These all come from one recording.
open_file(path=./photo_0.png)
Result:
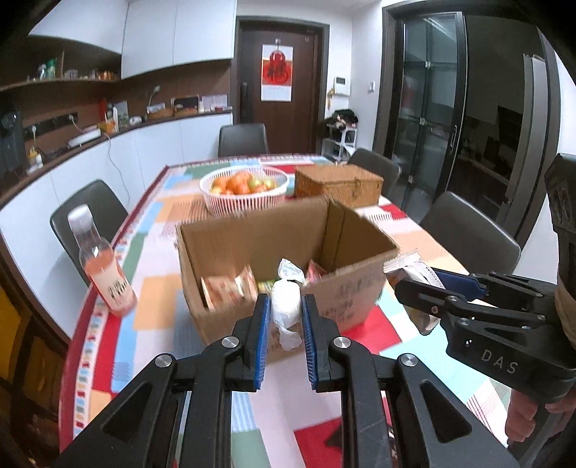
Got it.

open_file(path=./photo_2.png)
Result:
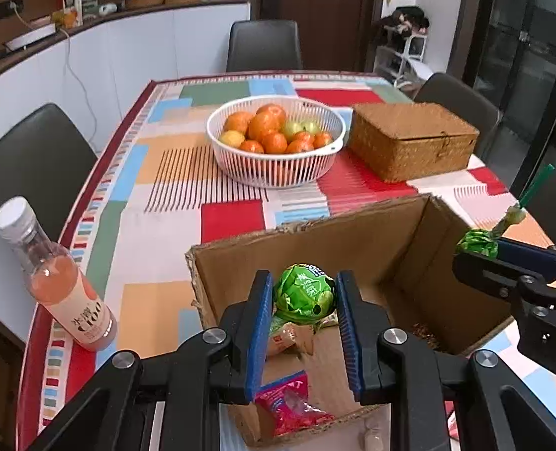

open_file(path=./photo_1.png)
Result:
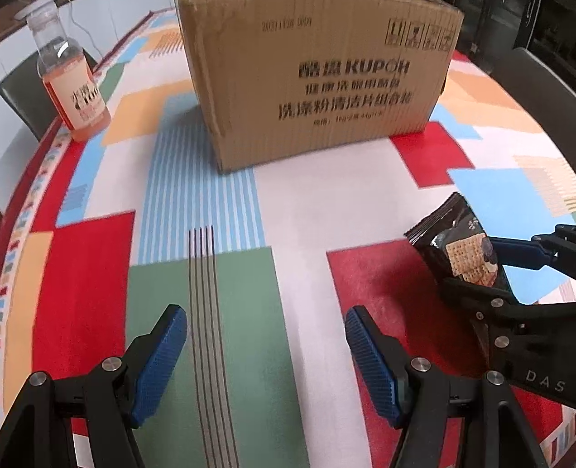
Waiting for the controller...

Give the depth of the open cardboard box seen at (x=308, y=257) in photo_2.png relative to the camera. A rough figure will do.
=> approx. 27 centimeters
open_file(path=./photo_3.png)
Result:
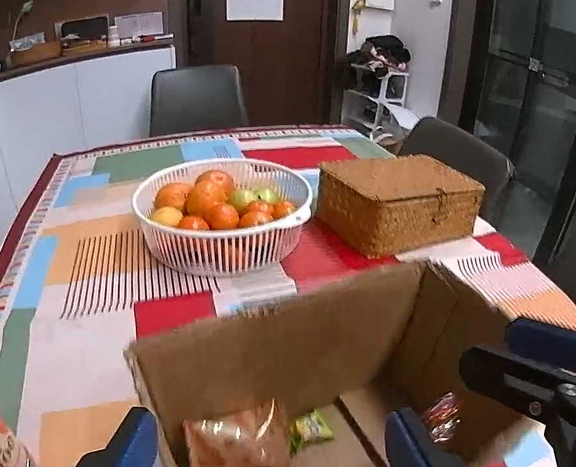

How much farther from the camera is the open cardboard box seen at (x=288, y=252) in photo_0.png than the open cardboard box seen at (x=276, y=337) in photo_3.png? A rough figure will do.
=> 10 centimeters
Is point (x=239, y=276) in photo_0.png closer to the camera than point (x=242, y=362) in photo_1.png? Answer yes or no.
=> no
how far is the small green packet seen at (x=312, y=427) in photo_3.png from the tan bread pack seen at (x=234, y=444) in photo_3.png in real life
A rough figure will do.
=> approx. 8 centimeters
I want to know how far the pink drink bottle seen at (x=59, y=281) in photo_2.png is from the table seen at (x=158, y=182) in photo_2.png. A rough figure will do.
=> approx. 33 centimeters
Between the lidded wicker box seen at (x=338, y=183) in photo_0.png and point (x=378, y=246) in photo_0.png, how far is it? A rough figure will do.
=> approx. 35 centimeters
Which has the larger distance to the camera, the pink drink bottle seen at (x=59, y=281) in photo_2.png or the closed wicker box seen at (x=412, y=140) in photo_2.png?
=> the closed wicker box
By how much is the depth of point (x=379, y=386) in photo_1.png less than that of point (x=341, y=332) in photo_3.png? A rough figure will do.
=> 21 centimeters
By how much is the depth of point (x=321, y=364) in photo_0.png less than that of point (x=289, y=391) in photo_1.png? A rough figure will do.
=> 8 centimeters
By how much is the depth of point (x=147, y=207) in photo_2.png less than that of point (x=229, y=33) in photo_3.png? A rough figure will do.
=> 166 centimeters
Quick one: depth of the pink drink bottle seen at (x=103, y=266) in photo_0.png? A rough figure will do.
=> approx. 25 centimeters
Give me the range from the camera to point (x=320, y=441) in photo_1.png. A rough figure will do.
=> approx. 13 centimeters
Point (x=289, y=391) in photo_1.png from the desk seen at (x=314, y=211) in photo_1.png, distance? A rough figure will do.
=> approx. 13 centimeters
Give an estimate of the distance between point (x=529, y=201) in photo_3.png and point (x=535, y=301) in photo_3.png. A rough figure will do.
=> approx. 130 centimeters
